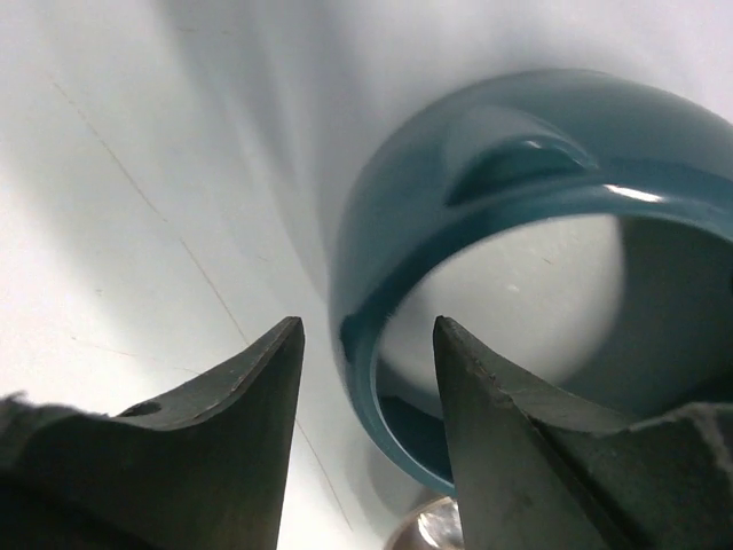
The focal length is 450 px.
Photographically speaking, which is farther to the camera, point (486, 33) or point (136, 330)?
point (136, 330)

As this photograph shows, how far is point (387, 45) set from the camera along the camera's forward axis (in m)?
0.155

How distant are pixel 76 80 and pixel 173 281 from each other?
0.086 m

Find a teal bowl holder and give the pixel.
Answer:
(515, 127)

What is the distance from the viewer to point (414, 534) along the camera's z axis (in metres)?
0.244

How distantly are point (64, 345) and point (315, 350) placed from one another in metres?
0.127

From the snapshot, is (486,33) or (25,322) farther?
(25,322)

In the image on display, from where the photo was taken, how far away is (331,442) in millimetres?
231

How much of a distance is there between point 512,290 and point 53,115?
19.8 cm

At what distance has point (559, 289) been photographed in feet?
0.615

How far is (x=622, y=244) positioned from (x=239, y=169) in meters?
0.155

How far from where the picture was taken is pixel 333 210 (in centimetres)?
18.1

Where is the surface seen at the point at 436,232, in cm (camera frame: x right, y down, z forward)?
(1.7, -1.2, 11.5)

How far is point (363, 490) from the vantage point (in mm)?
244

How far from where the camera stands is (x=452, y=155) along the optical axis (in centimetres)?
12.3

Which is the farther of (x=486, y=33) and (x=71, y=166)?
(x=71, y=166)

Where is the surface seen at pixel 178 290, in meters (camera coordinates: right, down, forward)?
(-0.088, 0.006, 0.202)

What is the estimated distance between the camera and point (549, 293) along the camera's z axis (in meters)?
0.189
